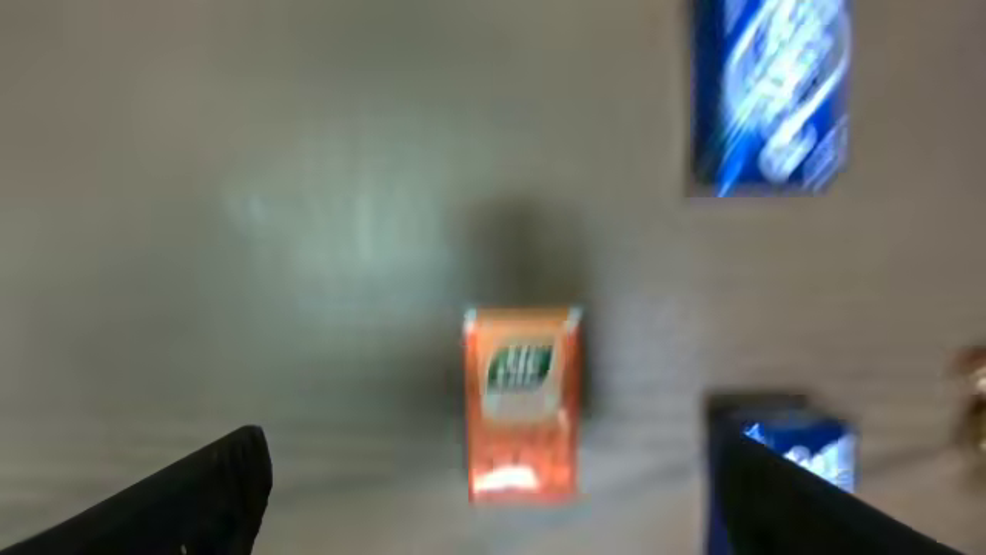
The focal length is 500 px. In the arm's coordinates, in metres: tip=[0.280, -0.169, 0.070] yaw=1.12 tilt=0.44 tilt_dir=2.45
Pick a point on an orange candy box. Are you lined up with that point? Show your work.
Orange candy box: at (523, 404)
Spot straight below the gripper: (474, 385)
Offset right in the image ≈ 0.015 m
Offset up in the image ≈ -0.006 m
Image right, in the arm's axes = (cos(yaw), sin(yaw)) = (cos(1.12), sin(1.12)) = (0.436, 0.900)
Image up, in the arm's axes = (-sin(yaw), cos(yaw)) = (-0.900, 0.436)
Move = offset right × image right + offset up × image up = 0.015 × (0.436, 0.900) + (-0.006) × (-0.900, 0.436) = (0.012, 0.011) m
Target = tip + move = (0.280, -0.169) + (0.012, 0.011) = (0.292, -0.158) m
Length of the move = √(0.012² + 0.011²) = 0.016 m
Lined up (within 0.02 m)? 0.016 < 0.02, so yes
